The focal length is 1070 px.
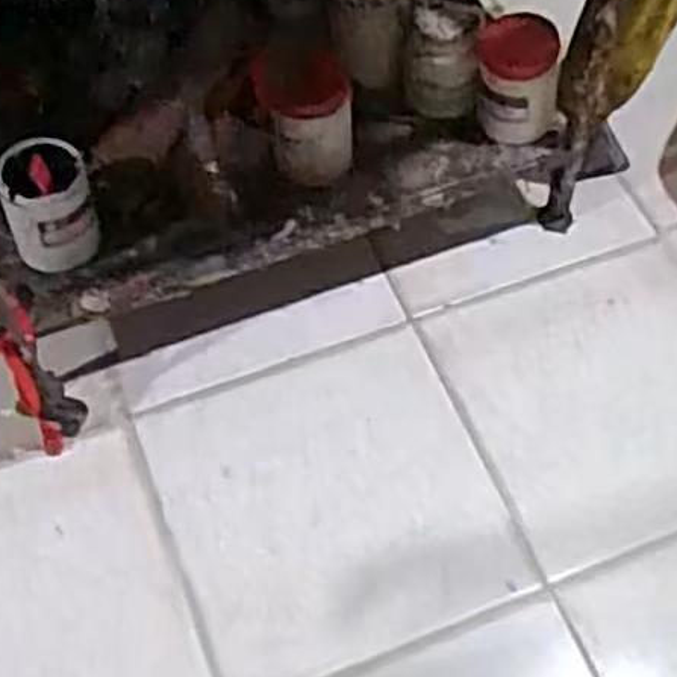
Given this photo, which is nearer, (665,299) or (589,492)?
(589,492)

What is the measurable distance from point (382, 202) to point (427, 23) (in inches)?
9.64

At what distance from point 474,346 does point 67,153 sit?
2.000 feet

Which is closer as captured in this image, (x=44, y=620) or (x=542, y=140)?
(x=44, y=620)

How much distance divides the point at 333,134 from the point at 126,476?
514mm

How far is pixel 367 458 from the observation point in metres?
1.410

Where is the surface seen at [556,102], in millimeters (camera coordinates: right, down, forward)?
(303, -328, 1461)

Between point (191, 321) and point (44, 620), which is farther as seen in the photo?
point (191, 321)

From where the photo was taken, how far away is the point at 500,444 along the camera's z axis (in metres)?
1.424

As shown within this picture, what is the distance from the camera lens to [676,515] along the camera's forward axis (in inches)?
53.49

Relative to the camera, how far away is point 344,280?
1.539 m

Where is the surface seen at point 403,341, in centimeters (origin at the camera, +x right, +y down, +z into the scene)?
(9.1, 0.3, 149.5)

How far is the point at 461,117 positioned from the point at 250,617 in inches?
28.17

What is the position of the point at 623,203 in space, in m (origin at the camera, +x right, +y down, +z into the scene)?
(0.441, -0.209, 1.643)

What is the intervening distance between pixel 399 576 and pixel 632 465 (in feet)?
1.108

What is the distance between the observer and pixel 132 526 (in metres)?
1.347

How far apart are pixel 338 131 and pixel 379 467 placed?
44.2 centimetres

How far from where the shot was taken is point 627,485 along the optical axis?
138.5cm

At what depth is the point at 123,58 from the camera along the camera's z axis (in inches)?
62.83

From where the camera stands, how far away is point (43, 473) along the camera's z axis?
1382 millimetres

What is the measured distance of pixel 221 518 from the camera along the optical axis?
4.443 ft
